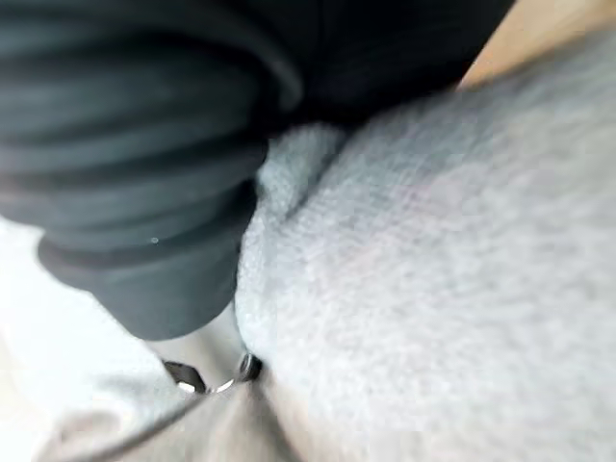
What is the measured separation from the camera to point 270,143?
0.073 meters

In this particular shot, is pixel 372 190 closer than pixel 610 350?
No

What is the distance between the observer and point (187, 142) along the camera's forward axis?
0.067 meters

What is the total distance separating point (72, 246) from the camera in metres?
0.075

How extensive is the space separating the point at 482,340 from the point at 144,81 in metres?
0.071

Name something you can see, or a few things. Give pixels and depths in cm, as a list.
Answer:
- cover [433, 260]: 5.6 cm
- cushion [451, 290]: 4.5 cm

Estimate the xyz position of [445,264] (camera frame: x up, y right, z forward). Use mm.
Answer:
(-4, 27, 54)

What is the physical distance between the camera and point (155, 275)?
74 millimetres

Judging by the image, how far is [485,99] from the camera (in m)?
0.056

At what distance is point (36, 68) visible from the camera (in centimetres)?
4.9

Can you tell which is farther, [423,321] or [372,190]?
[372,190]

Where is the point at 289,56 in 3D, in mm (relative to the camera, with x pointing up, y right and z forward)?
(39, -2, 61)

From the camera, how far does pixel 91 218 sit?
0.068 metres

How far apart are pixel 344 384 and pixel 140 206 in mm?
63

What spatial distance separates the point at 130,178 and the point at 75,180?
1.3 centimetres

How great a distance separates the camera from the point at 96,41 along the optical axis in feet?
0.161

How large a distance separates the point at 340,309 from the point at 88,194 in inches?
2.50

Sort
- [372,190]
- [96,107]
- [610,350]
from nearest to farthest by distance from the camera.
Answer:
1. [610,350]
2. [96,107]
3. [372,190]
